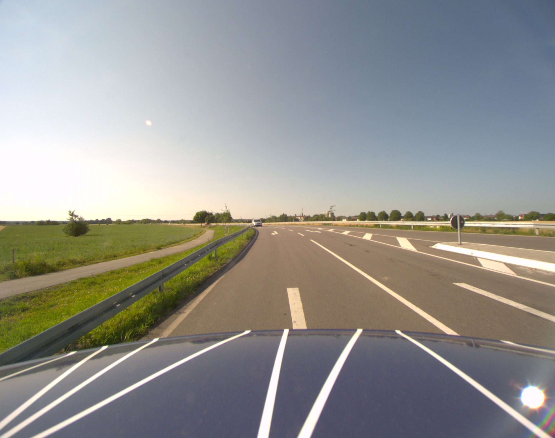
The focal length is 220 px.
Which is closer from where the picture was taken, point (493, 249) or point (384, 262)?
point (384, 262)

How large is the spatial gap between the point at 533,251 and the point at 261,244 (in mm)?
12166

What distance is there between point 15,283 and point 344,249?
47.2 feet

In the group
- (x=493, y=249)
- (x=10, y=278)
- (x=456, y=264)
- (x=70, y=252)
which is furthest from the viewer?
(x=70, y=252)

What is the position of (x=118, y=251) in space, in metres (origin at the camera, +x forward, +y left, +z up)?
(20.46, 14.36, -2.93)

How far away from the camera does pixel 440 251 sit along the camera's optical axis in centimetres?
879

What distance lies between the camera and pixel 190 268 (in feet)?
19.8

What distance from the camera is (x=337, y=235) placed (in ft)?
55.9

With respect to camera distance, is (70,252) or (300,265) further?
(70,252)

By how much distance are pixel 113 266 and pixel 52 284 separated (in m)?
4.50

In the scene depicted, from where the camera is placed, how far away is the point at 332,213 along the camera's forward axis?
46.2 meters

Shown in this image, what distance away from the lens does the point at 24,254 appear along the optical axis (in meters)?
18.8

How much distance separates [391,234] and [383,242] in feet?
15.6

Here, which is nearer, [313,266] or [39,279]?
[313,266]

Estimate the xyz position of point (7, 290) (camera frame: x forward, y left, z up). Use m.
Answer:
(8.40, 9.85, -2.62)

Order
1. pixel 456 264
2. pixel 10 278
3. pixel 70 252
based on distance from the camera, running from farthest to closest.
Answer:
pixel 70 252
pixel 10 278
pixel 456 264

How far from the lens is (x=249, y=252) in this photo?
35.6ft

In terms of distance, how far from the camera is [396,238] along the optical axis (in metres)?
13.7

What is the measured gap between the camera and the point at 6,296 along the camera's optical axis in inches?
296

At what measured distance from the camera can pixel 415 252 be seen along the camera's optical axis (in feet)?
29.2

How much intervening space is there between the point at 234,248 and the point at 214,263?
3.20 metres

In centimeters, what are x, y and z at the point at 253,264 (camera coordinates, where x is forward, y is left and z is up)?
(805, 85, -168)

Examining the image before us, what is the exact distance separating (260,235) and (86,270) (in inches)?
478
